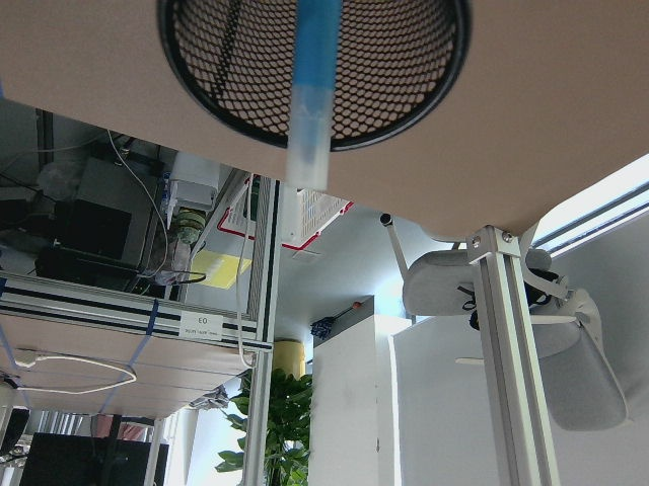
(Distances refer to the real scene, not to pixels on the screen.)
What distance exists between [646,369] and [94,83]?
5.655 ft

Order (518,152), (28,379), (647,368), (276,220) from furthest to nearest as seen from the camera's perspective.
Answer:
(647,368) > (28,379) > (276,220) > (518,152)

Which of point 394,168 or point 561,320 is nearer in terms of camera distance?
point 394,168

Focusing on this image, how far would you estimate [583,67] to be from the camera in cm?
26.5

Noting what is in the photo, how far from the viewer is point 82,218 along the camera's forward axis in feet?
4.205

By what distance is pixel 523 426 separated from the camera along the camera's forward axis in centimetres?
35.3

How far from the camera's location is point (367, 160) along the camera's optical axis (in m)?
0.345

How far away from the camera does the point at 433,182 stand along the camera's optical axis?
1.205 feet

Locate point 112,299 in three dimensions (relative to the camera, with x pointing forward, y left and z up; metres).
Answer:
(0.853, 0.388, -0.106)

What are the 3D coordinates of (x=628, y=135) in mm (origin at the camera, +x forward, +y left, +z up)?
(313, -204, 71)

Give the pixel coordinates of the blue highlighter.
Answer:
[312, 71]

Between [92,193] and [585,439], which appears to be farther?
[585,439]

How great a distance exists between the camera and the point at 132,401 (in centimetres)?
155.9

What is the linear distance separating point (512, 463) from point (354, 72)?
320 mm

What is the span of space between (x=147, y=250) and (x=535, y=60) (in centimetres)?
126.3

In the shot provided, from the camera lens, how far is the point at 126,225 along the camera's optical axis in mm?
1345

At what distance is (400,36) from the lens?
7.02 inches

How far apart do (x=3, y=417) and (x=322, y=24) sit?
61.70 inches
